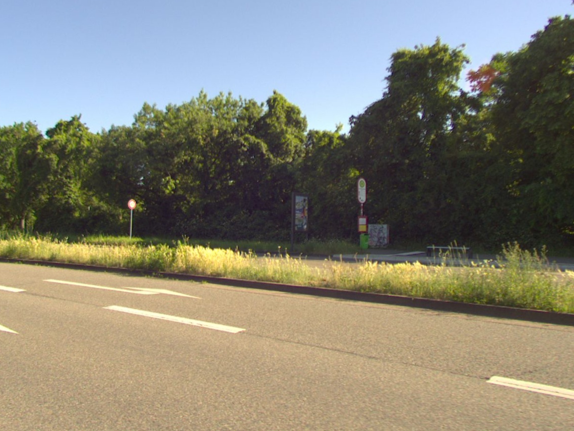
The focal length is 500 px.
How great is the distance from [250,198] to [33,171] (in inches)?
1030

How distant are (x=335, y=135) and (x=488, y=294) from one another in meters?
27.6

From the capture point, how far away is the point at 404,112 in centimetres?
2964

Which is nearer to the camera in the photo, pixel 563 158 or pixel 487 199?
pixel 563 158

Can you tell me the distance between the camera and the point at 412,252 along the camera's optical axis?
29327 mm

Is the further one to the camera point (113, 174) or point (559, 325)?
point (113, 174)

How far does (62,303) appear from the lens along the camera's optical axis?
1019 centimetres

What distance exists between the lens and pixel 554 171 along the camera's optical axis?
2484 centimetres

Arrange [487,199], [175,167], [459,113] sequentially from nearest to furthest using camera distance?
[487,199]
[459,113]
[175,167]

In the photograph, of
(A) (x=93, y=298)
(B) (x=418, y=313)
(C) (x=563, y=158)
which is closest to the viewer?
(B) (x=418, y=313)

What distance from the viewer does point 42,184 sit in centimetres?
4571

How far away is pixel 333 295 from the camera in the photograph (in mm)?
9983

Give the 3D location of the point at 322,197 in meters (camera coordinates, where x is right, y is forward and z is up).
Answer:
(2.18, 31.91, 1.09)

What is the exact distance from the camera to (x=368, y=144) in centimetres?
3009

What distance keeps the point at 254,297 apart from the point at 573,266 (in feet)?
61.8

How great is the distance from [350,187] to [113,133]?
2308cm

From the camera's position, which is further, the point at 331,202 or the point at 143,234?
the point at 143,234

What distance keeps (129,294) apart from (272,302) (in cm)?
362

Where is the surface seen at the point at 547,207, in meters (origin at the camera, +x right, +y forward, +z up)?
(11.96, 24.73, 0.36)

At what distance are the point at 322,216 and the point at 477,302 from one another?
23.0 meters

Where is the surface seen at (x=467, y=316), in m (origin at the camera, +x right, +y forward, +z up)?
(2.83, 8.31, -1.55)

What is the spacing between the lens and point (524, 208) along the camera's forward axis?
88.2 ft

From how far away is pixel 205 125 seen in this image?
3348 cm
